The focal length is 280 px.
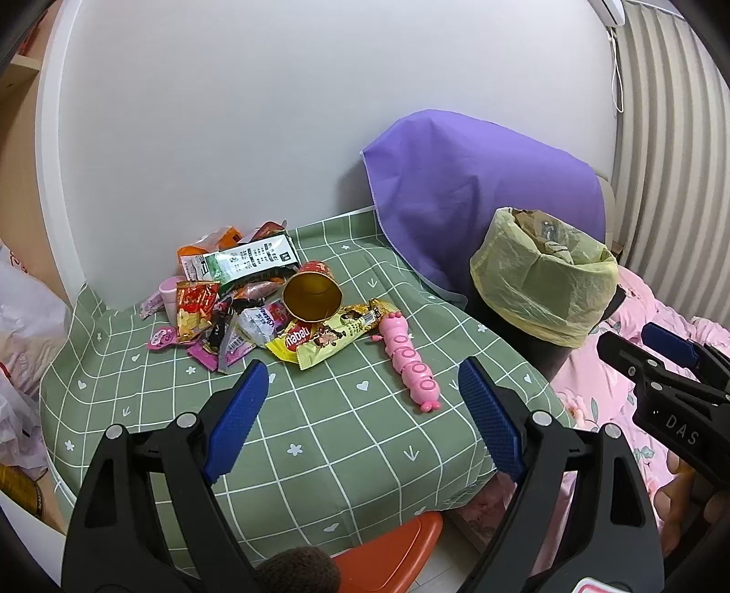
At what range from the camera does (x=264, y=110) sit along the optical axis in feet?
1.16

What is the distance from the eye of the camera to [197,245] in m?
0.36

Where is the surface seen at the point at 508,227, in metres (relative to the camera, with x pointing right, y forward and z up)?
(0.214, 0.364, 0.095)

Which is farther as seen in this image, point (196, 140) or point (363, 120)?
point (363, 120)

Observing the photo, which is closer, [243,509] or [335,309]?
[243,509]

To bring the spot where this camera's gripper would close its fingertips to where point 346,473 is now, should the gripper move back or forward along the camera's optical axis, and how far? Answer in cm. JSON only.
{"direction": "forward", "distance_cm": 7.7}

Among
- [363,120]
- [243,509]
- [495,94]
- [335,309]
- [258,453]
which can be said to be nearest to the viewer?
[243,509]

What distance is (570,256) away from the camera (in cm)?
36.8

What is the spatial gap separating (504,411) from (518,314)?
31.0 cm

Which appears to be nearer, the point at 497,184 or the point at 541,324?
the point at 541,324

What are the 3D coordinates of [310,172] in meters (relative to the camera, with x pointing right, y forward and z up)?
(-0.086, 0.445, 0.206)

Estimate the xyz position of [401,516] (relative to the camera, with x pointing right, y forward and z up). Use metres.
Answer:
(0.041, 0.221, -0.231)

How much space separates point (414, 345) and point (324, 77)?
0.45m

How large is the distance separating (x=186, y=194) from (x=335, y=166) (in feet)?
0.85

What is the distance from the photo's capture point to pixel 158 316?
0.38 m

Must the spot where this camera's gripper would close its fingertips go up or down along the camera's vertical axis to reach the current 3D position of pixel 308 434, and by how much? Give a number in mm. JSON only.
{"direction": "down", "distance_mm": 101}

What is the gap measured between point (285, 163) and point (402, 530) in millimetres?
798

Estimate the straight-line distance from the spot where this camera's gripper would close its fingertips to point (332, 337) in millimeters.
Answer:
179

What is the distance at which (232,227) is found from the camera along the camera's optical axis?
0.41 metres

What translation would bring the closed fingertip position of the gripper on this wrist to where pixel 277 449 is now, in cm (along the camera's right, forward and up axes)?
(-7.8, 9.4, -11.1)

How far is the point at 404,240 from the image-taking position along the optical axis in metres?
0.49

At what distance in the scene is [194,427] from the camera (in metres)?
0.07

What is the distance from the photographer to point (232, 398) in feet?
0.27

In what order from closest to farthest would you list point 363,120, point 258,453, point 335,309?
1. point 258,453
2. point 335,309
3. point 363,120

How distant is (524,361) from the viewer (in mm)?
324

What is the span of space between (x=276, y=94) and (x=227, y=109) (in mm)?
80

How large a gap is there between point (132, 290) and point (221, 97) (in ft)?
1.17
